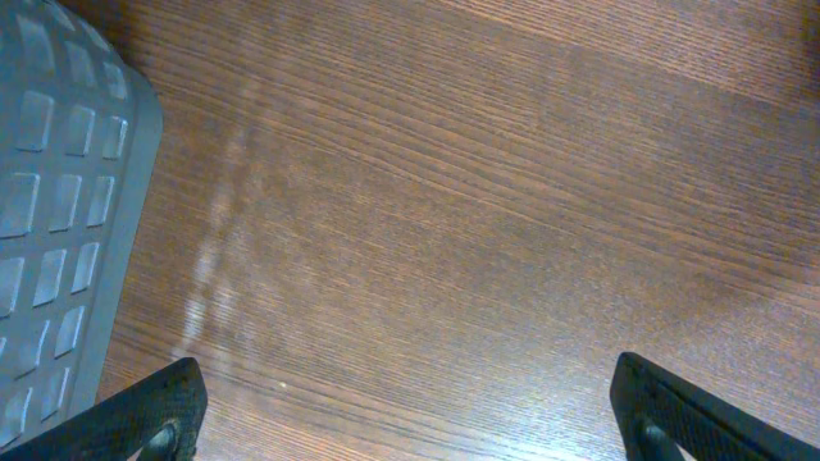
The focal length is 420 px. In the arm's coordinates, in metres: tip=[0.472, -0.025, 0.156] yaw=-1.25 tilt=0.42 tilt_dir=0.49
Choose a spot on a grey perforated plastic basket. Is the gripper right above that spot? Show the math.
Grey perforated plastic basket: at (81, 115)
Spot straight below the gripper: (429, 275)
Error right in the picture ≈ -0.153 m
Error up in the picture ≈ 0.080 m
Picture right, in the arm's axes = (cos(yaw), sin(yaw)) = (cos(-1.25), sin(-1.25)) = (0.315, -0.949)
Picture up, in the arm's axes = (-sin(yaw), cos(yaw)) = (0.949, 0.315)
Move = error right × picture right + error up × picture up = -0.153 × (0.315, -0.949) + 0.080 × (0.949, 0.315) = (0.028, 0.170) m
Target = tip + move = (0.472, -0.025) + (0.028, 0.170) = (0.500, 0.145) m
Length of the move = √(0.028² + 0.170²) = 0.172 m
Lined up (within 0.02 m)? 0.172 ≥ 0.02, so no
